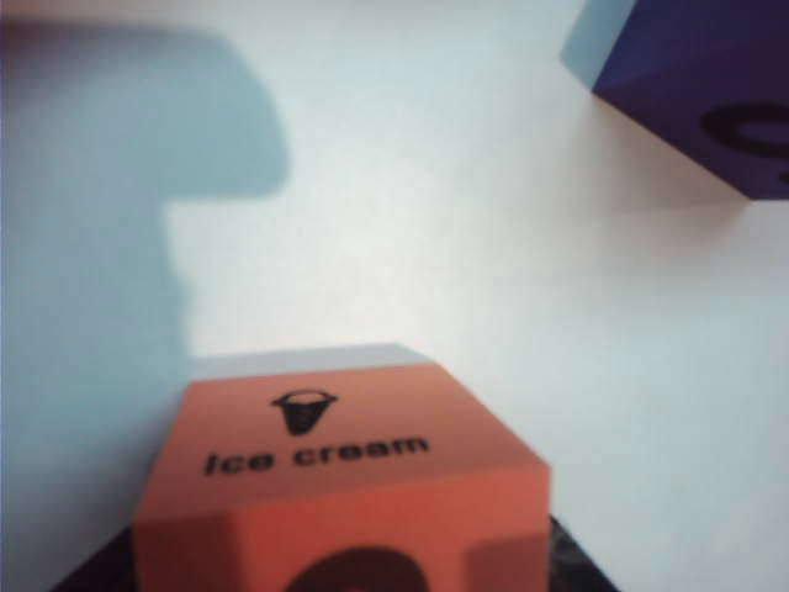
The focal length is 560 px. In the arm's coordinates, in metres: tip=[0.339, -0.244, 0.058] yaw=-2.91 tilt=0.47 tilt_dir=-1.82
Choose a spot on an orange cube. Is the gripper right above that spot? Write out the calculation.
Orange cube: at (360, 480)
Going straight down, the gripper lands at: (335, 468)
Error right in the image ~ -0.003 m
Error up in the image ~ 0.019 m (measured in the arm's xy plane; from this camera angle, the point appears below the landing spot)
Image right, in the arm's axes = (cos(yaw), sin(yaw)) = (cos(-2.91), sin(-2.91)) = (-0.973, -0.230)
Image up, in the arm's axes = (-sin(yaw), cos(yaw)) = (0.230, -0.973)
Move = error right * image right + error up * image up = -0.003 * (-0.973, -0.230) + 0.019 * (0.230, -0.973) = (0.007, -0.018) m
New position = tip + move = (0.339, -0.244) + (0.007, -0.018) = (0.346, -0.262) m
Length of the move = sqrt(0.007**2 + (-0.018)**2) = 0.019 m
Lined up (within 0.02 m)? 0.019 < 0.02, so yes
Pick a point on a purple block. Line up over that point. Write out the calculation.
Purple block: at (697, 68)
Going straight down, the gripper lands at: (335, 468)
Error right in the image ~ 0.054 m
Error up in the image ~ 0.077 m
Image right, in the arm's axes = (cos(yaw), sin(yaw)) = (cos(-2.91), sin(-2.91)) = (-0.973, -0.230)
Image up, in the arm's axes = (-sin(yaw), cos(yaw)) = (0.230, -0.973)
Move = error right * image right + error up * image up = 0.054 * (-0.973, -0.230) + 0.077 * (0.230, -0.973) = (-0.035, -0.087) m
New position = tip + move = (0.339, -0.244) + (-0.035, -0.087) = (0.304, -0.331) m
Length of the move = sqrt((-0.035)**2 + (-0.087)**2) = 0.094 m
Lined up to begin with (within 0.02 m)? 0.094 >= 0.02, so no
